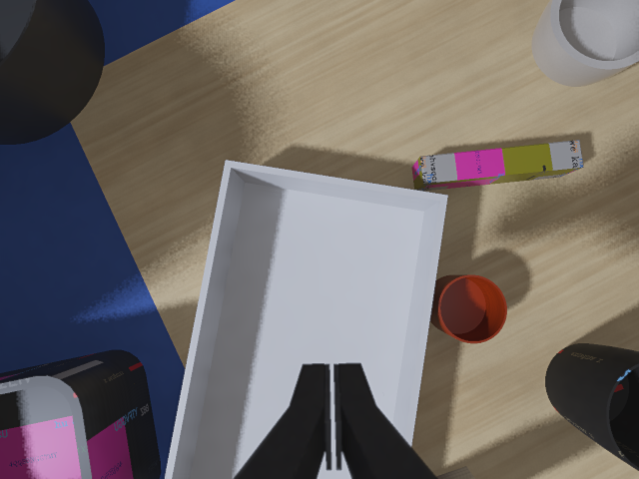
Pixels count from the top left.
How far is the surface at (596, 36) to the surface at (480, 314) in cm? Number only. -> 18
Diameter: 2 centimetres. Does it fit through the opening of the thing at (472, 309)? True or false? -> True
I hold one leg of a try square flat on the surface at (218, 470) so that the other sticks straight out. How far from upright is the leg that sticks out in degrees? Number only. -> 0
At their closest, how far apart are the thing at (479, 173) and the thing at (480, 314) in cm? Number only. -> 5
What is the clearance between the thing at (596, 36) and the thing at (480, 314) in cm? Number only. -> 13
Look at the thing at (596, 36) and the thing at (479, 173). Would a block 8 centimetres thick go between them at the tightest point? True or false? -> False
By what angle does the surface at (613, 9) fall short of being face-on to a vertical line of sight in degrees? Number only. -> 81
